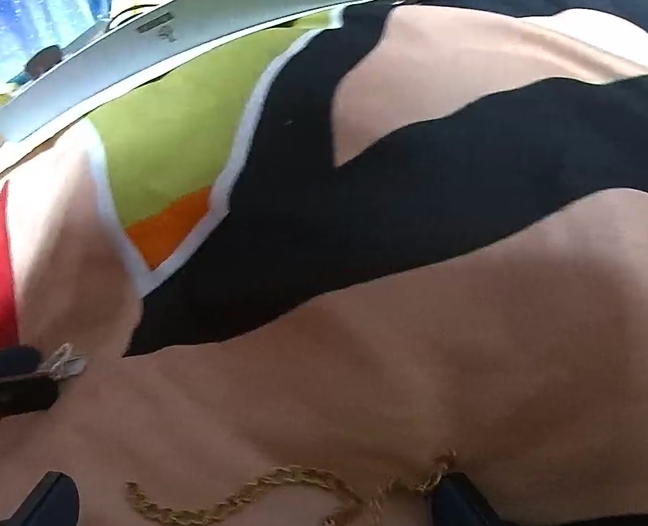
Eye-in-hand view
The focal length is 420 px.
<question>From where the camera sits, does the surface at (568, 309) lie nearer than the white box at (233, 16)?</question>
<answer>Yes</answer>
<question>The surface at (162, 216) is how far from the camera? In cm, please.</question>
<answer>Around 17.7 cm</answer>
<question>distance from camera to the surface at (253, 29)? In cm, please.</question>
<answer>Around 20.7 cm</answer>
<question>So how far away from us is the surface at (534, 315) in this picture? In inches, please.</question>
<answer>Around 4.0 in</answer>
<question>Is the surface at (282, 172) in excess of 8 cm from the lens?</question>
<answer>Yes</answer>
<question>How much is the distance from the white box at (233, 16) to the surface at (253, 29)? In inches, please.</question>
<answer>Around 0.6 in</answer>
